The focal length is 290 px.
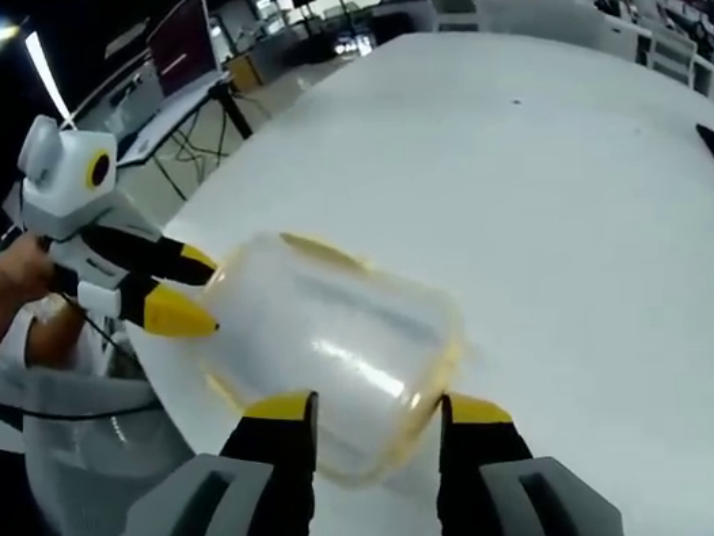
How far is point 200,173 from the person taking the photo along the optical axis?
0.86 meters

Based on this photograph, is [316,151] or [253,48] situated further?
[253,48]

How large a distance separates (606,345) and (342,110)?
0.51m

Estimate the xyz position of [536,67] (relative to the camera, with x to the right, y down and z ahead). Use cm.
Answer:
(36.6, -42.1, 39.9)

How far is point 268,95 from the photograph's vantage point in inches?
129.49

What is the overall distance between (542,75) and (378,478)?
65.2cm

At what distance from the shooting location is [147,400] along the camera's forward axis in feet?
0.79

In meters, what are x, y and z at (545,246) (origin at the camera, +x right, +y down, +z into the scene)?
(0.156, -0.018, 0.202)

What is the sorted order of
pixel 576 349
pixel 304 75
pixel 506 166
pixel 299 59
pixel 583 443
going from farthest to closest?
pixel 299 59 > pixel 304 75 > pixel 506 166 > pixel 576 349 > pixel 583 443

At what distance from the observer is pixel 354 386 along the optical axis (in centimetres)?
16.3

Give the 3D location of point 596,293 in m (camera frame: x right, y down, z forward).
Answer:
(0.184, 0.020, 0.165)

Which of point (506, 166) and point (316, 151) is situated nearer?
point (506, 166)

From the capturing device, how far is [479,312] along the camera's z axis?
0.19 meters

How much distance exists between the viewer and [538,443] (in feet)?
0.43

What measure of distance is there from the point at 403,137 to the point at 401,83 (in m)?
0.23

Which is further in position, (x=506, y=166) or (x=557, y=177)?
(x=506, y=166)

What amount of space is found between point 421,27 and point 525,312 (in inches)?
175.05

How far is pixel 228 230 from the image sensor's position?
14.14 inches

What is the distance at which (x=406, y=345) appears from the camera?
6.78 inches

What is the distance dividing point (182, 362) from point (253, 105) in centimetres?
389.7

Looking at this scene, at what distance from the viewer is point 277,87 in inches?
134.11

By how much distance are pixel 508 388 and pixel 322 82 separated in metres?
0.76

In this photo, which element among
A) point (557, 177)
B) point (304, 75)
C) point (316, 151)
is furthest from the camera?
point (304, 75)
